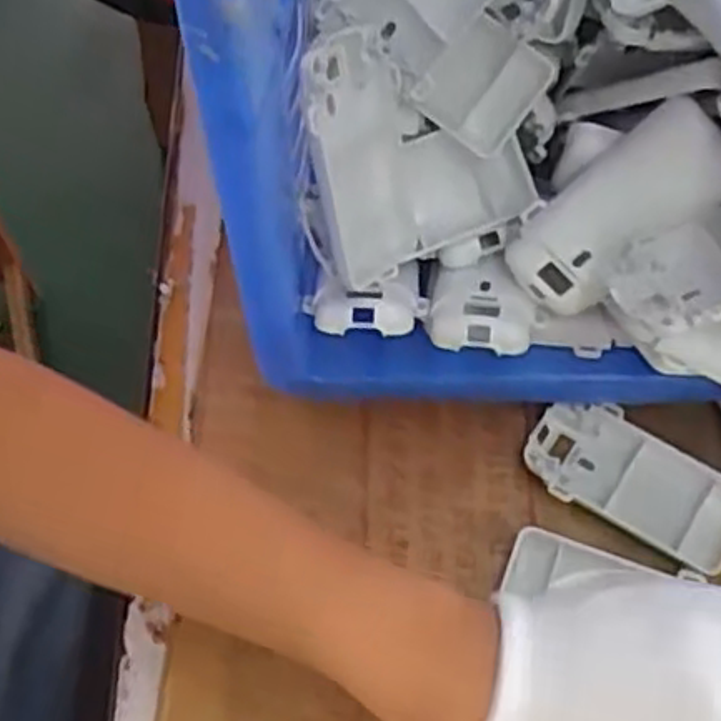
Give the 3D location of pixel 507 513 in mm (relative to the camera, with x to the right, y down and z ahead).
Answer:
(66, 69, 460)

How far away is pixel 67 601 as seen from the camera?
555mm

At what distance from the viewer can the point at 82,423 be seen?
39.6 centimetres

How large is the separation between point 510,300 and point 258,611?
0.163 meters

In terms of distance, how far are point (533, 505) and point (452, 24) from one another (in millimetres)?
211

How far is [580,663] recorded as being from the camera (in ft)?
1.089

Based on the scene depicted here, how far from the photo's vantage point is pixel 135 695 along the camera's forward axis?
42.2 cm

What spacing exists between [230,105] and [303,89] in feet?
0.161

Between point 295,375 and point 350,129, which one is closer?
point 350,129

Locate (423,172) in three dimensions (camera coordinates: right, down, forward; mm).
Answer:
(26, -79, 424)

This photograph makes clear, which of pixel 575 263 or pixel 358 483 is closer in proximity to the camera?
pixel 575 263

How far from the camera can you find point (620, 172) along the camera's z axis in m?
0.399

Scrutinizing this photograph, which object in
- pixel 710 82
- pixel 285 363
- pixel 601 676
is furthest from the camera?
pixel 285 363

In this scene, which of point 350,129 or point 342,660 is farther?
point 350,129

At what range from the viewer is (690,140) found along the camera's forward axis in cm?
39.0

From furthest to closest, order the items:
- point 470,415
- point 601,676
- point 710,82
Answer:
point 470,415 > point 710,82 > point 601,676

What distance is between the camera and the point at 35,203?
1.585 metres

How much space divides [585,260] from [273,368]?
0.139 metres

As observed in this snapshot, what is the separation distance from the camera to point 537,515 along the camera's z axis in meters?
0.455

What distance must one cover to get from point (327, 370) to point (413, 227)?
0.073m

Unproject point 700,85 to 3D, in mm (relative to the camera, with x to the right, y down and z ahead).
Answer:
(126, -102, 381)

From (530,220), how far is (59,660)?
0.353 meters

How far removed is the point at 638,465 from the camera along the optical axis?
45.9 cm
